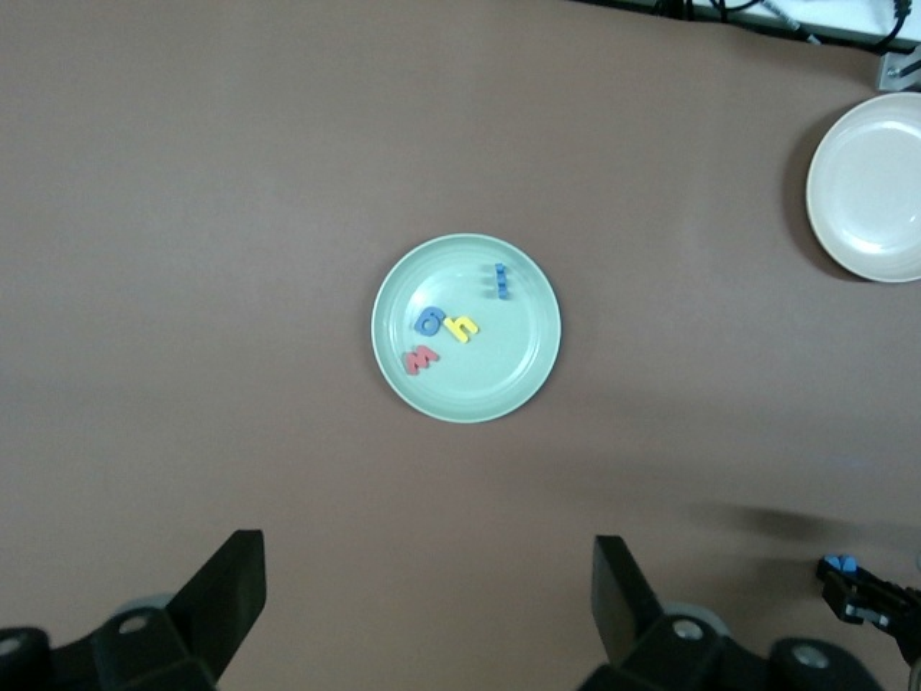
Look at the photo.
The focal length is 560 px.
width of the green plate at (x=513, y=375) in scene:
7.9 in
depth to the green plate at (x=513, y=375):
24.1 in
